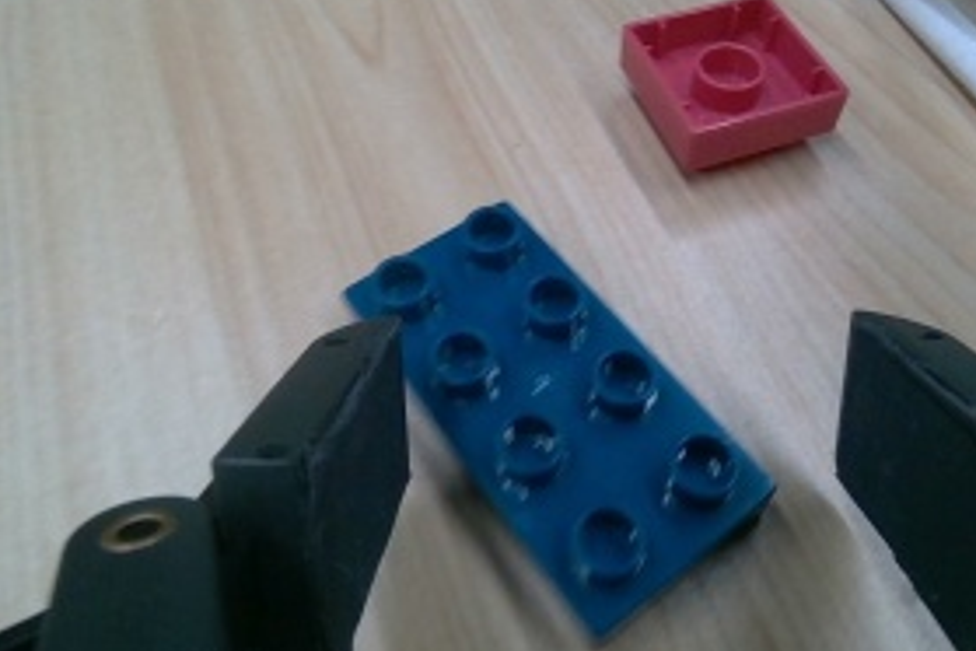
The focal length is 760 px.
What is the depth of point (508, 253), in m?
0.120
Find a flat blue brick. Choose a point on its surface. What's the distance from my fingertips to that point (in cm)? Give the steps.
Where the fingertips would meet: at (622, 355), depth ≈ 11.2 cm
Flat blue brick: at (564, 407), depth ≈ 10.8 cm
Forward = object depth − fingertip depth = 10.8 − 11.2 = -0.4 cm
Right of the fingertips ≈ -0.8 cm
Down from the fingertips ≈ 0.7 cm
Total distance = √(forward² + right² + down²) = √((-0.4)² + (-0.8)² + 0.7²) = 1.1 cm
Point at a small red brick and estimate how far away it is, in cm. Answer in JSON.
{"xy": [732, 78], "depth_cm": 14.8}
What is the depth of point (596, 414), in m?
0.107
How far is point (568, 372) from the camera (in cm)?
11.1
